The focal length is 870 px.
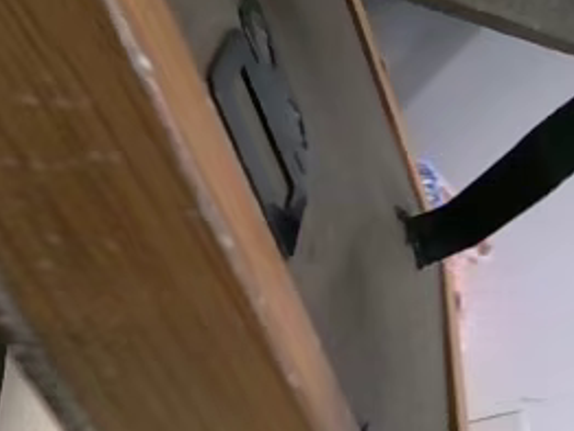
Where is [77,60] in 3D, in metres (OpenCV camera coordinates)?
(-0.015, -0.011, 0.061)

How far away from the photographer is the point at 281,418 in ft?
0.235

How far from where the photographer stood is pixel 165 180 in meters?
0.064

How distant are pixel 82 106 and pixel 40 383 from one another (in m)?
0.026

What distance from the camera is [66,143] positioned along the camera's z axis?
63 millimetres

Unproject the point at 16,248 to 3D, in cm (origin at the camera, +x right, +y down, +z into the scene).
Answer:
(-2.1, 0.3, 6.8)

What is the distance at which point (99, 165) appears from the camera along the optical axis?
6.4cm

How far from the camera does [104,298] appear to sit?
68 millimetres

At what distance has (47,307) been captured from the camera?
69 millimetres

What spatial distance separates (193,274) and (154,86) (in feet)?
0.048

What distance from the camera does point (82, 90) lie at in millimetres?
62

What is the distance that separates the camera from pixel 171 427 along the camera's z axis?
0.073 meters

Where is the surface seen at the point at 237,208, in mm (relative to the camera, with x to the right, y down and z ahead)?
(-4, 0, 68)

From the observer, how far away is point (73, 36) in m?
0.060
